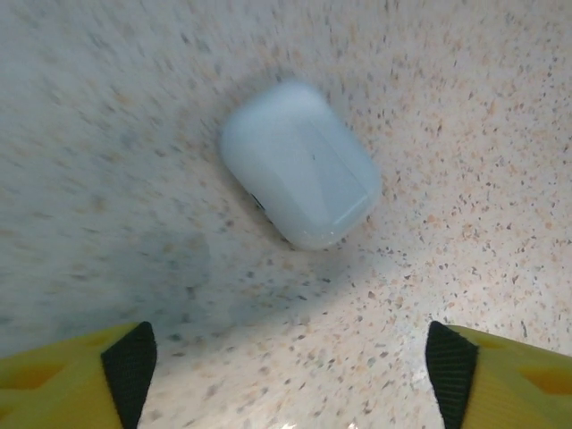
Prompt: Under 2.3 in from the camera, the closed white charging case at 300,166?
Response: no

Prompt: distance the spot at pixel 94,154 and the closed white charging case at 300,166
Roughly is fine.
Response: 3 in

Prompt: I need to know which is nearer the camera, the spot at pixel 507,414 or the spot at pixel 94,154.
Response: the spot at pixel 507,414

Prompt: From this vantage point, how far off is the spot at pixel 350,206? Roughly is fine.
Response: 5 in

Prompt: Quick one: depth of the spot at pixel 534,35? Roughly is fine.
Response: 8 in

Prompt: In this photo, does the spot at pixel 277,26 lie less than 10 in from the point the shot was taken from?
Response: yes

